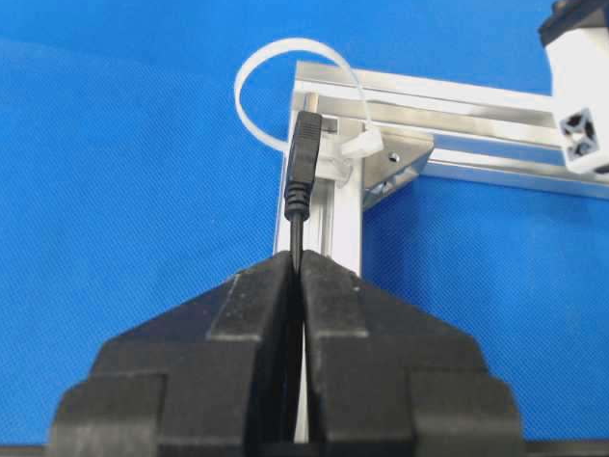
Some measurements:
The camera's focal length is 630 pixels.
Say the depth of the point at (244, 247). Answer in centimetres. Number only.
24.3

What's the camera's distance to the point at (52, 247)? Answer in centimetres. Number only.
23.3

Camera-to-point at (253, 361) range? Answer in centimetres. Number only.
8.9

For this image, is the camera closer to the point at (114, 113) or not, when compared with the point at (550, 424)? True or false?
False.

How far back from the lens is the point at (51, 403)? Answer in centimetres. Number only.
20.2

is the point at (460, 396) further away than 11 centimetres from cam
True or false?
False.

